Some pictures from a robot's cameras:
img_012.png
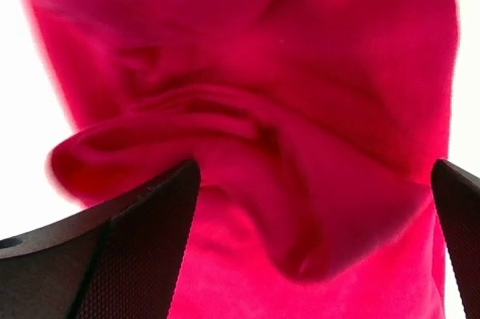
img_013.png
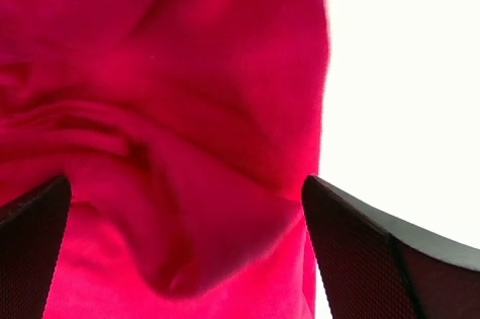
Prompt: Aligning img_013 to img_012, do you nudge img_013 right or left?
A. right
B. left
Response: A

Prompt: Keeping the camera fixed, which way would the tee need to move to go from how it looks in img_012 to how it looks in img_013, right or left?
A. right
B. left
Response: B

